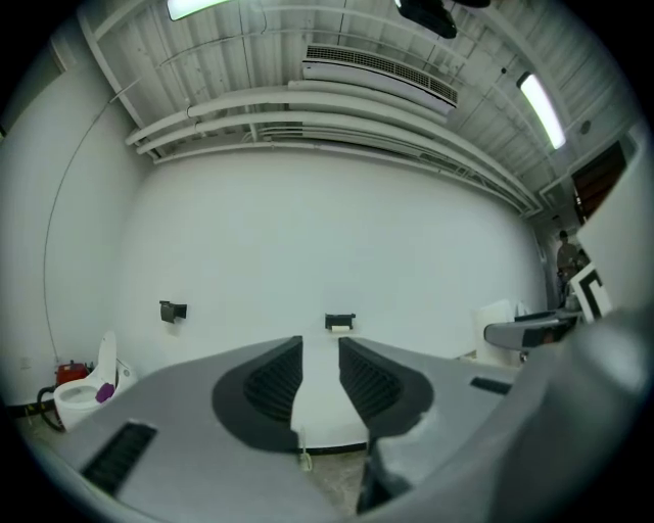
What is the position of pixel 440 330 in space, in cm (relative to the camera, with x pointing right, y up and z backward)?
(89.7, -54.9, -99.4)

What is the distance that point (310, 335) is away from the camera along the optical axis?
0.88 meters

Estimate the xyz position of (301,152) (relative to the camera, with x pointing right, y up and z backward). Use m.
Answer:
(-0.232, 1.003, -1.242)

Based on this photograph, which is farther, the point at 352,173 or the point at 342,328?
the point at 352,173

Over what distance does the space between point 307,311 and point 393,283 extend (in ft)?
2.04

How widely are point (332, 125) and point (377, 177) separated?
2.018 ft

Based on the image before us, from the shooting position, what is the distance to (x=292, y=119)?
931 mm

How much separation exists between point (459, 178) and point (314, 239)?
6.158 ft

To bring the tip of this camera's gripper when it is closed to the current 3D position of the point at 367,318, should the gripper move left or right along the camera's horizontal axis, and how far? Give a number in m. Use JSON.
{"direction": "right", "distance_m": 0.252}

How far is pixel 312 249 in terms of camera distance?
101.5cm

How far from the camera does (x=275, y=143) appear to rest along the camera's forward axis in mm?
1125

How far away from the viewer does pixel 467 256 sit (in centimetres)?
121.7

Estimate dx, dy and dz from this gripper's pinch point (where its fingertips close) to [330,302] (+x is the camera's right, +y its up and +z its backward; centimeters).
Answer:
(1.4, -20.8, -83.1)

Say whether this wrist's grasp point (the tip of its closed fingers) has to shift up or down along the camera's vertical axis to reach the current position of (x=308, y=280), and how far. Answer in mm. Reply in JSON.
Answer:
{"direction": "down", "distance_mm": 69}

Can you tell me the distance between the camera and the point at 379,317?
95.7 cm

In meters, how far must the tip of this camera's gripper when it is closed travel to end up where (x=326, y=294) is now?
0.86

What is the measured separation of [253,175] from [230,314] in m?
1.09

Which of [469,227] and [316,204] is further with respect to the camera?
[469,227]

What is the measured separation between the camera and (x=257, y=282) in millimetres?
916

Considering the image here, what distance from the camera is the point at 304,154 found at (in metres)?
1.24

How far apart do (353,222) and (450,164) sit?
1593 mm

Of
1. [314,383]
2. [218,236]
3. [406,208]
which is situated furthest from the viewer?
[406,208]

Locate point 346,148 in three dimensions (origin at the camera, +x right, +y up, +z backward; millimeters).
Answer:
(179, 1019, -1207)

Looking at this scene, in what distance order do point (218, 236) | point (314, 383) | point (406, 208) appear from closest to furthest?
point (314, 383), point (218, 236), point (406, 208)

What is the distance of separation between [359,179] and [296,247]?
0.82m

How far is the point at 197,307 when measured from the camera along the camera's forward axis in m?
0.82

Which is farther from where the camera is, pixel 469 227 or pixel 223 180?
pixel 469 227
